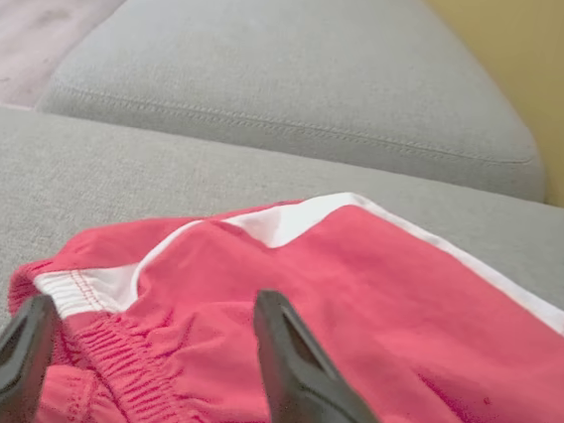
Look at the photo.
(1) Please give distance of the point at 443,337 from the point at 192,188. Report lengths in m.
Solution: about 0.157 metres
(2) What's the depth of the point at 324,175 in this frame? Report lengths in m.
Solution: about 0.359 metres
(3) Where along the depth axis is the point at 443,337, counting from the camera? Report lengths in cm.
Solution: about 20.3 centimetres
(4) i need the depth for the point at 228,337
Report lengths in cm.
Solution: about 15.9 centimetres
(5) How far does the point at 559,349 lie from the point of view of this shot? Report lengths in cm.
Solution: about 19.8 centimetres
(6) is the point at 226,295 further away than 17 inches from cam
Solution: no
